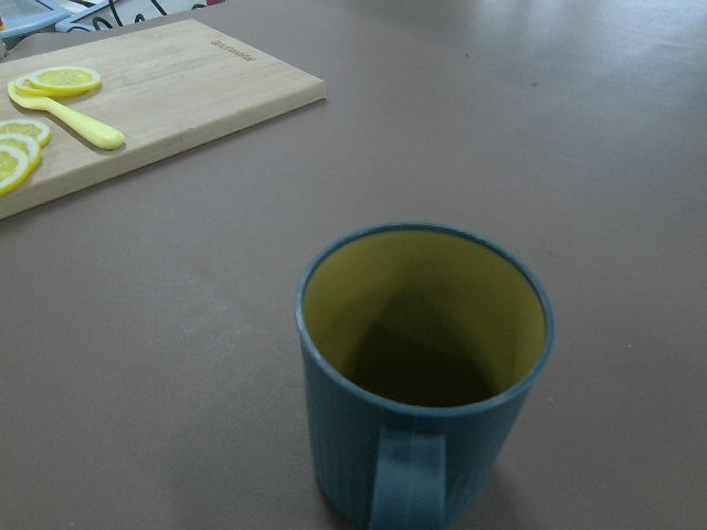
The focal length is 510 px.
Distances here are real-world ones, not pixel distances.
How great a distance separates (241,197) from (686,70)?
0.532 m

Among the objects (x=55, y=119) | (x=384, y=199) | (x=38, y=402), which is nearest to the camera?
(x=38, y=402)

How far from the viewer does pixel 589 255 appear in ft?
1.087

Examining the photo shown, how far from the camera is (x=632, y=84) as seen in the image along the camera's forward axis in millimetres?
542

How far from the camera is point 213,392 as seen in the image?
0.247m

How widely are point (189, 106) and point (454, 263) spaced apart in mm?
328

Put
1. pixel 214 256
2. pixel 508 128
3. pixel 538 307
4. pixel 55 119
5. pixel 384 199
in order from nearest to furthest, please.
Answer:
pixel 538 307, pixel 214 256, pixel 384 199, pixel 55 119, pixel 508 128

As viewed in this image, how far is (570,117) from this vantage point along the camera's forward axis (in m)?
0.478

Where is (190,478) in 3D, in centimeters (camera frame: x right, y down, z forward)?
(-6.9, 8.9, 21.6)

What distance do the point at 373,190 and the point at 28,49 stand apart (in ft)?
1.421

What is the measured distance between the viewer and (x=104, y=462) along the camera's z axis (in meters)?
0.220

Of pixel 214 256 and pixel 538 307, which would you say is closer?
pixel 538 307

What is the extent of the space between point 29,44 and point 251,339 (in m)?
0.493

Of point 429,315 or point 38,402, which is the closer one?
point 429,315

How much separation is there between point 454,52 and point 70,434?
548 millimetres

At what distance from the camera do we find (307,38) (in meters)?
0.616

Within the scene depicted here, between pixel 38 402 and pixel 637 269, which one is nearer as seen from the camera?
pixel 38 402

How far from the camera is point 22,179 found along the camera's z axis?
0.339 metres

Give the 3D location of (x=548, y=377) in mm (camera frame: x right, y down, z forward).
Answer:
(98, 55, 260)

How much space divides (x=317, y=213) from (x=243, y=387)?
0.480 ft

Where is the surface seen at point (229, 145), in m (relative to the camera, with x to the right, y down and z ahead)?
(-0.103, -0.101, 0.423)

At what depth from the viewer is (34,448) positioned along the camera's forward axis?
0.223 m

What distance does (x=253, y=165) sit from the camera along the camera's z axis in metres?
0.401
